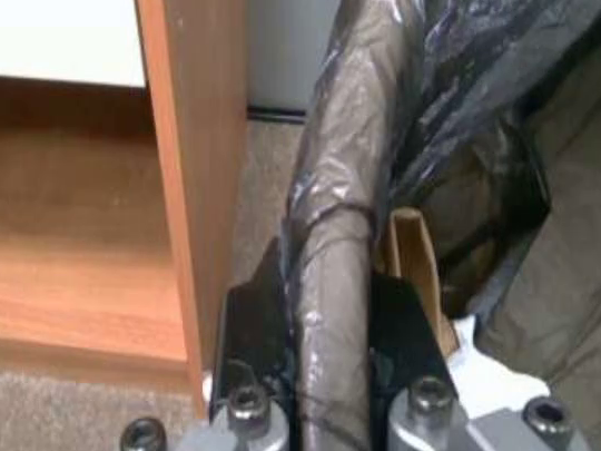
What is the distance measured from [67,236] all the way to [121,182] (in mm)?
73

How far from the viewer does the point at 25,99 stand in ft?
2.048

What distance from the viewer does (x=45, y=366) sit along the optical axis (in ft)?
1.706

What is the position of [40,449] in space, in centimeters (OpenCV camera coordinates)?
(-24.4, 15.8, 49.5)

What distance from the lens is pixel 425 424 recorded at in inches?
3.85

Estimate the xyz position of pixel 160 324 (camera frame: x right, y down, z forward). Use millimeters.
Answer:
(-126, 67, 489)

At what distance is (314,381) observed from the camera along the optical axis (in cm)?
10.3

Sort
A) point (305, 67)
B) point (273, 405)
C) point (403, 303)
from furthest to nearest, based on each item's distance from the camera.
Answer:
point (305, 67), point (403, 303), point (273, 405)

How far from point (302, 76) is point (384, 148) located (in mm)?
527

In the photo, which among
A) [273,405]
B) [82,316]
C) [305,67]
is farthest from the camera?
[305,67]

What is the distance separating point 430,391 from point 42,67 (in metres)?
0.266

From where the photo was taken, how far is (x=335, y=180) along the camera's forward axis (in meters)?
0.118

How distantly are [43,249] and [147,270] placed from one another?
104 millimetres

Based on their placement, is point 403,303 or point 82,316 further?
point 82,316

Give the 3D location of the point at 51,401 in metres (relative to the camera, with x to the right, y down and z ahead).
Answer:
(-0.244, 0.129, 0.520)

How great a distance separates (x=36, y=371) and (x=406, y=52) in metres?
0.508

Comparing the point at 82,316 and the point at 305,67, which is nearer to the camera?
the point at 82,316

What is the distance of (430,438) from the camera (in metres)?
0.096

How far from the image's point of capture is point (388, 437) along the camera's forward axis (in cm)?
10.1

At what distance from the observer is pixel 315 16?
1.924ft

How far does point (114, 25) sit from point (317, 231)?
0.675ft

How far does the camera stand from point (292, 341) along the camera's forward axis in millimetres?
112

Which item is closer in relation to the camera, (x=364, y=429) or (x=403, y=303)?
(x=364, y=429)
